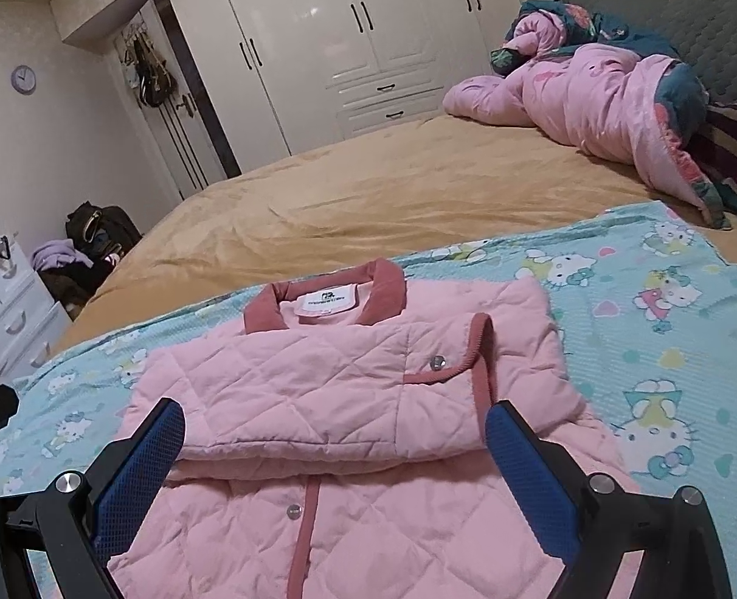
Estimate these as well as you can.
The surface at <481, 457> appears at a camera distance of 27.7 cm.
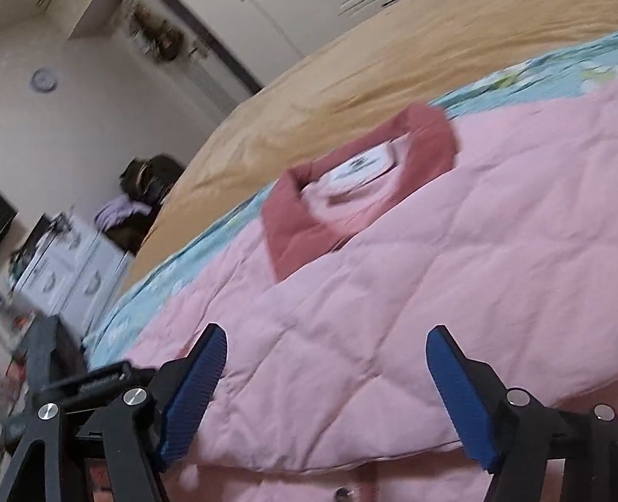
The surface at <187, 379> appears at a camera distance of 8.3 cm.
